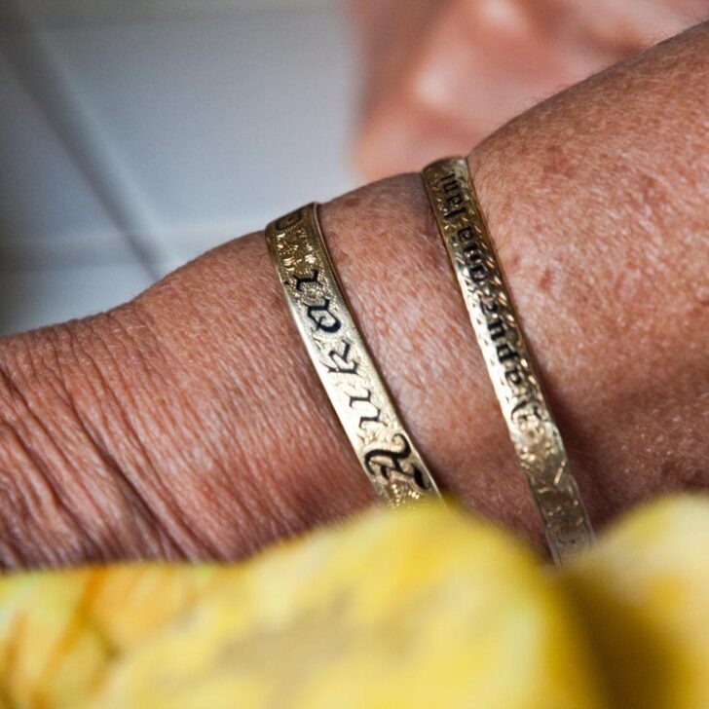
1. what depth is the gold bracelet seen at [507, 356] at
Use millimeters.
Approximately 177 millimeters.
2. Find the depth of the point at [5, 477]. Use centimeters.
It's roughly 18.7 centimeters from the lens.
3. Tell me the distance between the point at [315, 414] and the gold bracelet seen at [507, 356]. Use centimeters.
About 2.8 centimeters, straight-line.
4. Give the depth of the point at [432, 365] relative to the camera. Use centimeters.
About 18.4 centimeters from the camera.
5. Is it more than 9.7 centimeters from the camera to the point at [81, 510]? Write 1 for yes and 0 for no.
1
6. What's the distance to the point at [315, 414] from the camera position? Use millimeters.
The point at [315, 414] sits about 186 millimeters away.
